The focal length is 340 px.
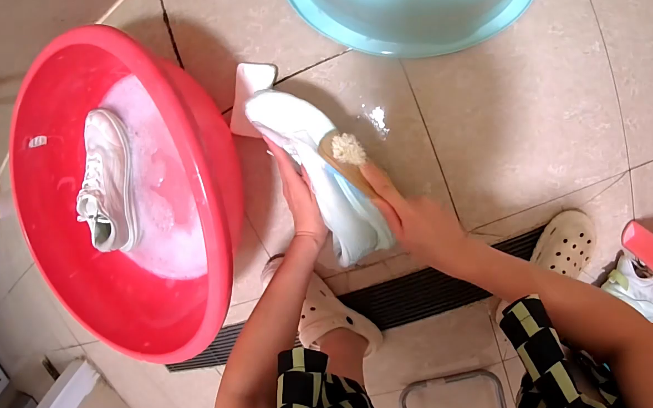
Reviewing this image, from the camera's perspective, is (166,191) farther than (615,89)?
Yes

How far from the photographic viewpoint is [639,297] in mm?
392

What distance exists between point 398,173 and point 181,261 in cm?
43.1

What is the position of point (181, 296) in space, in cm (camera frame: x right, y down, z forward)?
(-28.4, 17.0, 59.6)

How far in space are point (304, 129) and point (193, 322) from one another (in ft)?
1.05

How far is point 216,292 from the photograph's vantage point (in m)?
0.38

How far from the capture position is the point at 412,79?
1.451 feet

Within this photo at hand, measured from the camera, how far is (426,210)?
1.215 feet

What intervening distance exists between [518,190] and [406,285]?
256 millimetres

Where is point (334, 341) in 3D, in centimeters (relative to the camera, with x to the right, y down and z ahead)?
(0.5, 21.3, 50.8)

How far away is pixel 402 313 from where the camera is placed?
1.882 ft

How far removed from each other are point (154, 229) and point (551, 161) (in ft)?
2.28

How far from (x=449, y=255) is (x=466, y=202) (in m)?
0.16

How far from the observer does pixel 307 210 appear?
0.45 metres

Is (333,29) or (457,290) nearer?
(333,29)

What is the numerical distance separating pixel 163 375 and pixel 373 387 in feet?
1.98

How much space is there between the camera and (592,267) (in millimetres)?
465

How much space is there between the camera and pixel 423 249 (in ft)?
1.22

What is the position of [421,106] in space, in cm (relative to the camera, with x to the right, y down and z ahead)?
(12.9, -13.7, 45.0)

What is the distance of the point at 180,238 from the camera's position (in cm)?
59.0
